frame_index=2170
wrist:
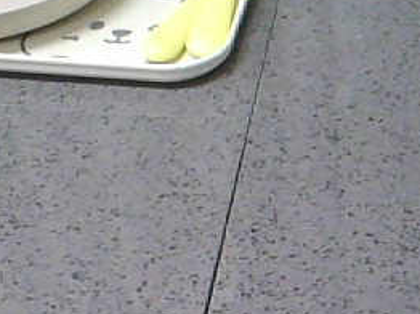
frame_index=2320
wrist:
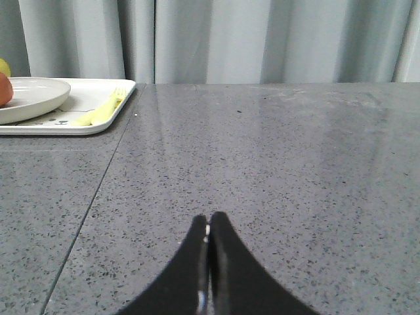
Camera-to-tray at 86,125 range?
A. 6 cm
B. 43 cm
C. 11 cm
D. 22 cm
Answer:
B
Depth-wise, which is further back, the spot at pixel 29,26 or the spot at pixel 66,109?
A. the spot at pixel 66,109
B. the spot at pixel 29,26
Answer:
B
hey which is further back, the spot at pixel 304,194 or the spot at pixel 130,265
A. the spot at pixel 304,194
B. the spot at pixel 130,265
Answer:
A
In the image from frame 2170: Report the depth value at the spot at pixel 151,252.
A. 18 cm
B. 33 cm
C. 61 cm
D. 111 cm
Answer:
B
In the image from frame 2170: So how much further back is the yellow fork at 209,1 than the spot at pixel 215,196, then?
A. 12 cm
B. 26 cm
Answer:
A
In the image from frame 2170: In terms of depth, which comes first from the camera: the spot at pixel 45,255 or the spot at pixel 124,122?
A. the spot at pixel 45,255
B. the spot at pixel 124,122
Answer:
A
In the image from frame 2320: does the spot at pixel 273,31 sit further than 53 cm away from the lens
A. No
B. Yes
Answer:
B
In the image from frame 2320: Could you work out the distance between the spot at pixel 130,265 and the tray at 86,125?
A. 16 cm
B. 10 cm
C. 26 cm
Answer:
C
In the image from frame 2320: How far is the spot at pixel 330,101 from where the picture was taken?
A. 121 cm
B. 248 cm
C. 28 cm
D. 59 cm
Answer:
D
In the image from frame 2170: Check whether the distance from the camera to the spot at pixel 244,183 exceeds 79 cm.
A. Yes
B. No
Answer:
B
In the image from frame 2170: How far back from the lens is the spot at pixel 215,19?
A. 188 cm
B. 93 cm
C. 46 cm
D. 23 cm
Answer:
C
